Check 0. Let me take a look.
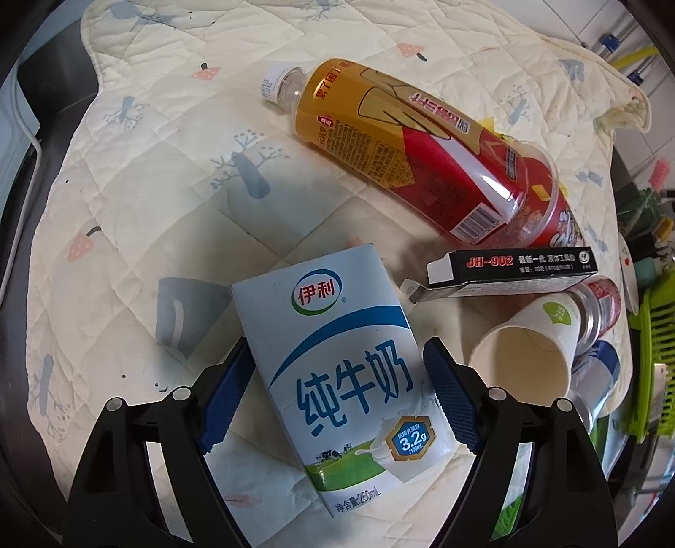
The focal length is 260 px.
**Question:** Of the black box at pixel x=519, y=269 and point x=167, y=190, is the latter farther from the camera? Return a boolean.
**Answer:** True

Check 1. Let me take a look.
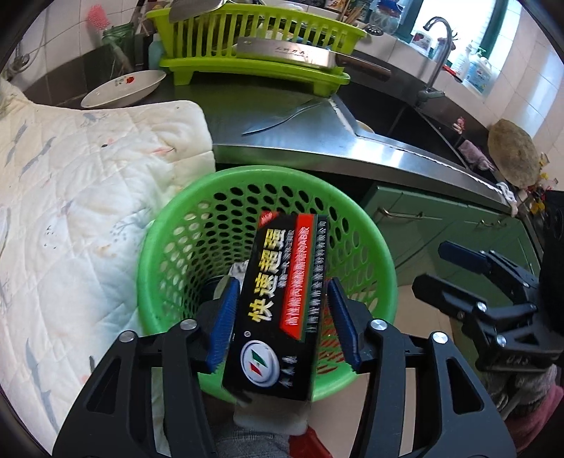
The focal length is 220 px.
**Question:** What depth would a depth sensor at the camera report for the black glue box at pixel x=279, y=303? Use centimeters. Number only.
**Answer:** 10.1

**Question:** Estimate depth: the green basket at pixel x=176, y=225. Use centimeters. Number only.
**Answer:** 22.1

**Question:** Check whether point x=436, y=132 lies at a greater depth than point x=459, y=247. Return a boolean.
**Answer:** True

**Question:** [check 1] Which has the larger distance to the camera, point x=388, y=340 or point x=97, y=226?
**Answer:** point x=97, y=226

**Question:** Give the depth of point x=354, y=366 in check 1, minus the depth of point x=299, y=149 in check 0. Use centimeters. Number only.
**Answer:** -10.0

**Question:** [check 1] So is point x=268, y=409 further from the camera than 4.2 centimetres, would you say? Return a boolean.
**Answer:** True

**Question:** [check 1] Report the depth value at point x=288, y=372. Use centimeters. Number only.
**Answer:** 8.1

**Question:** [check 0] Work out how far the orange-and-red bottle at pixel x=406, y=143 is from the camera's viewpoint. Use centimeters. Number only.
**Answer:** 11.7

